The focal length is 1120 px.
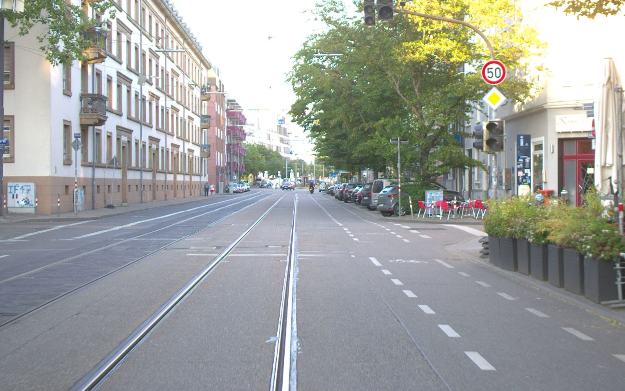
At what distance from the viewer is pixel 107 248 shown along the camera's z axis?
22.3m

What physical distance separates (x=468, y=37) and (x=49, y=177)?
62.0 ft

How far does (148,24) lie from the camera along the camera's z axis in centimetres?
7365

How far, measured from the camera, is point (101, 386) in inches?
304

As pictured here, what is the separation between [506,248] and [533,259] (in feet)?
7.84

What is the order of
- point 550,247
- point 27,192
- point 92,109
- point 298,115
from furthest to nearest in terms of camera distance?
1. point 298,115
2. point 92,109
3. point 27,192
4. point 550,247

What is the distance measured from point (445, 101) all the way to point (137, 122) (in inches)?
1093

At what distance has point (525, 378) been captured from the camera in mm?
8390

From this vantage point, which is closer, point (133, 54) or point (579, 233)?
point (579, 233)

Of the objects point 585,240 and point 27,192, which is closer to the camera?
point 585,240

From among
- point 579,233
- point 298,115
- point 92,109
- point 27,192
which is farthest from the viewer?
point 298,115

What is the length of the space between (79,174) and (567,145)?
72.2ft

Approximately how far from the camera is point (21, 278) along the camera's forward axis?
1581 centimetres

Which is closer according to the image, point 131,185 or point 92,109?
point 92,109

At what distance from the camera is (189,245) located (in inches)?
921

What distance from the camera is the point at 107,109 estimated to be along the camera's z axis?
2174 inches

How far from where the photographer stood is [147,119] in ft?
240

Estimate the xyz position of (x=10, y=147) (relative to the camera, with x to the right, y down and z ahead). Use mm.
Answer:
(-13179, -1927, 48948)

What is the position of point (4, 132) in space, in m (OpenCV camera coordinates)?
(-12.33, -2.35, 44.89)

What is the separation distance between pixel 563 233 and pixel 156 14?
64.2m

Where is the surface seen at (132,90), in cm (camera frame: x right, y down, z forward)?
(-1085, -611, 6799)

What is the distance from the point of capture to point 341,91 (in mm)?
69299

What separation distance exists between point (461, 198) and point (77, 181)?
17.9 m
